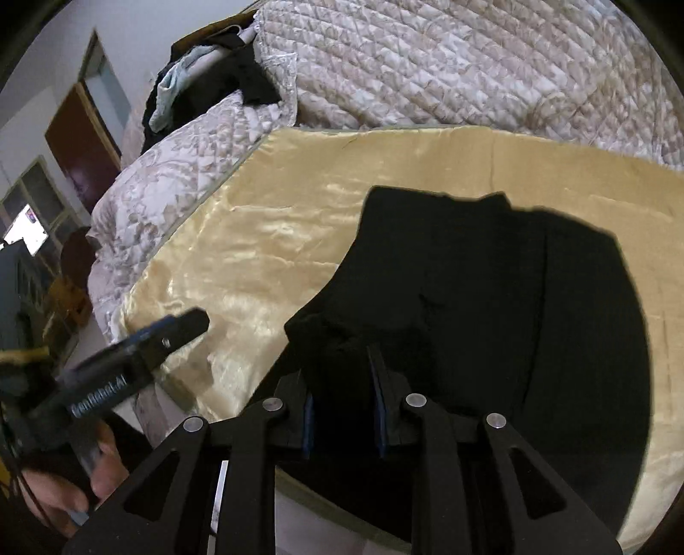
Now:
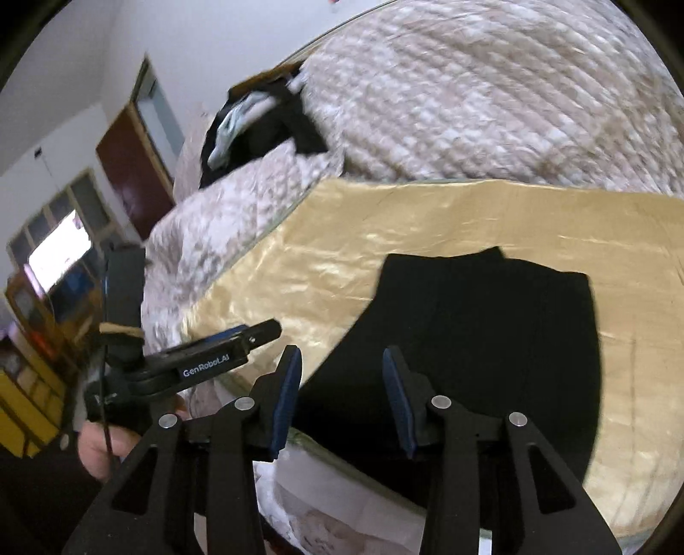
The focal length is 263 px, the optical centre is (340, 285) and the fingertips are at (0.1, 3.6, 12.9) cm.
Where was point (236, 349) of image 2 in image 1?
[135, 365]
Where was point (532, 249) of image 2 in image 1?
[530, 202]
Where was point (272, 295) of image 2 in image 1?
[215, 268]
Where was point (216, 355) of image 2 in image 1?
[109, 378]
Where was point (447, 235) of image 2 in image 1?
[427, 183]
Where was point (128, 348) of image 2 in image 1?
[18, 379]
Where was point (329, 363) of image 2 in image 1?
[286, 356]
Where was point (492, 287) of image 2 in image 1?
[501, 246]
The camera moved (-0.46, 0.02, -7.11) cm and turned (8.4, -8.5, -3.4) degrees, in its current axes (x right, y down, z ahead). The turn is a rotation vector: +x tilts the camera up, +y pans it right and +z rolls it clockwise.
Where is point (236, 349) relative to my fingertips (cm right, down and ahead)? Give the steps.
In image 1: (135, 365)
Lens distortion: too large to triangulate
Estimated depth: about 16.1 cm
Right of the camera: about -6.9 cm
Down from the camera: about 4.2 cm
Offset = (right, down, depth) - fingertips = (-6.9, 4.2, 16.1) - (0.1, 3.6, 12.9) = (-7.0, 0.6, 3.2) cm
Would the fingertips close on that exact spot? no
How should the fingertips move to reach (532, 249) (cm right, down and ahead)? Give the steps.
In image 1: (530, 202)
Lens distortion: too large to triangulate
Estimated depth: about 23.3 cm
Right of the camera: about 21.4 cm
Down from the camera: about -4.1 cm
Offset = (right, down, depth) - fingertips = (21.4, -4.1, 23.3) - (0.1, 3.6, 12.9) = (21.3, -7.7, 10.4) cm
Would the fingertips close on that exact spot? no
